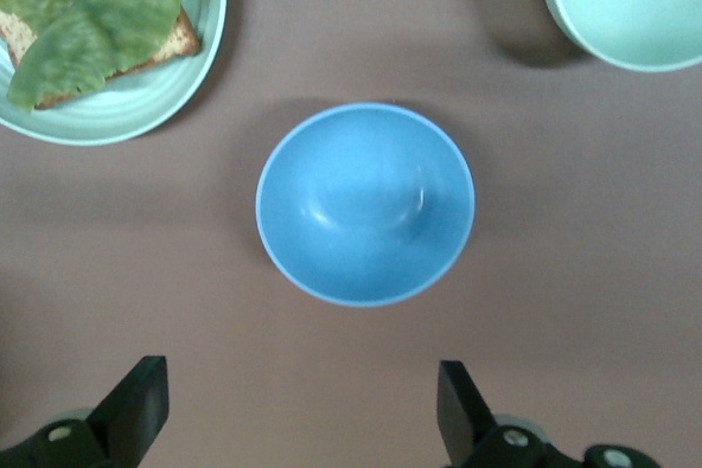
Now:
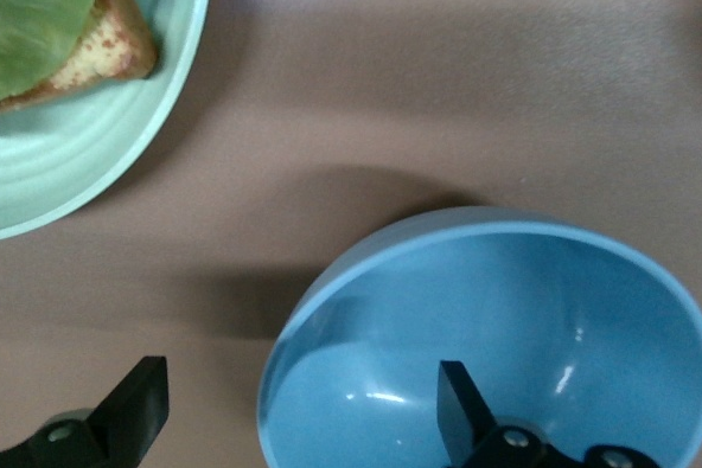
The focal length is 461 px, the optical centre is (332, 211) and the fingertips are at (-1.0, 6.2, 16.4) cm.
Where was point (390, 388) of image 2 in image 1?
[323, 213]
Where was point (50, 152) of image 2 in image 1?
[146, 97]
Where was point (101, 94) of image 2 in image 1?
[171, 65]
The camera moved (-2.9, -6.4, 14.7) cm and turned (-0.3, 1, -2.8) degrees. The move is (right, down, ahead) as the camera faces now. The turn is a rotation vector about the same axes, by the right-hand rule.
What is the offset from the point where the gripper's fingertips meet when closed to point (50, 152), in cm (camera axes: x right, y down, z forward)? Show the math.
In image 1: (146, 97)
Lens distortion: small
Corrected for the turn = (146, 97) rotated by (0.3, -1, 2.8) degrees = (142, 84)
Shift in x = 142 − 50 = 92 px
Pixels from centre = 142 − 332 = -190 px
Depth = (focal length × move right − pixels from centre × move ahead) / shift = (461 × (-2.9) − (-190) × 14.7) / 92 = (-1336.9 − (-2793)) / 92 = 1456.1 / 92 = 15.8 cm
Right of the camera = (x − centre x) × depth / focal length = (50 − 332) × 15.8 / 461 = -9.7 cm
Down from the camera = (y − centre y) × depth / focal length = (152 − 211) × 15.8 / 461 = -2.0 cm
Offset = (right, down, depth) − fingertips = (-9.7, -2.0, 15.8) − (-1.0, 6.2, 16.4) = (-8.7, -8.2, -0.6) cm
Would closing now pinch that exact spot? no
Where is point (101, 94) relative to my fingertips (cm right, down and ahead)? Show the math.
In image 1: (171, 65)
Lens distortion: small
Corrected for the turn = (171, 65) rotated by (0.3, -1, 2.8) degrees = (169, 53)
Shift in x = 169 − 101 = 68 px
Pixels from centre = 169 − 332 = -163 px
Depth = (focal length × move right − pixels from centre × move ahead) / shift = (461 × (-2.9) − (-163) × 14.7) / 68 = (-1336.9 − (-2396.1)) / 68 = 1059.2 / 68 = 15.6 cm
Right of the camera = (x − centre x) × depth / focal length = (101 − 332) × 15.6 / 461 = -7.8 cm
Down from the camera = (y − centre y) × depth / focal length = (94 − 211) × 15.6 / 461 = -4.0 cm
Offset = (right, down, depth) − fingertips = (-7.8, -4.0, 15.6) − (-1.0, 6.2, 16.4) = (-6.8, -10.2, -0.8) cm
Would closing now pinch that exact spot? no
